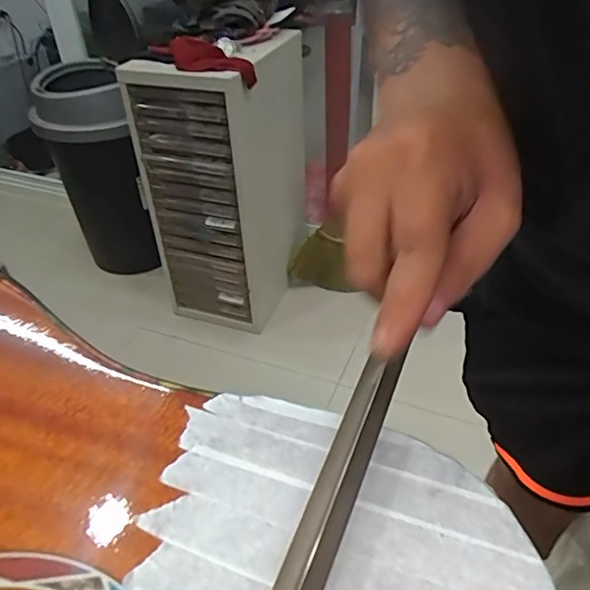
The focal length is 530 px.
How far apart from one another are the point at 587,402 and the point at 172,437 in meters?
0.335

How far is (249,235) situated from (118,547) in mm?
1205

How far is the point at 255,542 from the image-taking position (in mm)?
168

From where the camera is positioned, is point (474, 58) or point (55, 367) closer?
point (55, 367)

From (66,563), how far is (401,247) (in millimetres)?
158

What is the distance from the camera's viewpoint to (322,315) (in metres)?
1.596

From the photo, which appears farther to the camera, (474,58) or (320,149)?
(320,149)

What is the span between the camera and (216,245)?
141.0cm

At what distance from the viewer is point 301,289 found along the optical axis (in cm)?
170.1

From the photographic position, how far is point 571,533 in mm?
631

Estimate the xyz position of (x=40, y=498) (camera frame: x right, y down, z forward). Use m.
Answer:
(-0.086, 0.069, 0.180)

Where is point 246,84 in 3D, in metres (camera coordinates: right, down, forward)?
(-0.101, -0.443, 1.115)

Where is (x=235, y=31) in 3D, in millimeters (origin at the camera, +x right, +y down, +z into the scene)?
(-137, -607, 1222)

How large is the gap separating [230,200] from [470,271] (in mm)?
1104

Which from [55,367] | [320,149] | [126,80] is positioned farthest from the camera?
[320,149]

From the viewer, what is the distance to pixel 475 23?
26.5 cm

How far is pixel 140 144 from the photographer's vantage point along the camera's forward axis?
1.265m

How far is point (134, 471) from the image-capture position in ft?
0.618

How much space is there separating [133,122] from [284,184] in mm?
432

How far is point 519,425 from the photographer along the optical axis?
1.584ft

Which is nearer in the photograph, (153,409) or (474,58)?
(153,409)

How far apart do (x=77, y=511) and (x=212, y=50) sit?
1.173 m

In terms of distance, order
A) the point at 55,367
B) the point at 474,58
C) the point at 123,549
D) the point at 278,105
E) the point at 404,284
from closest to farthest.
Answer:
the point at 123,549
the point at 404,284
the point at 55,367
the point at 474,58
the point at 278,105
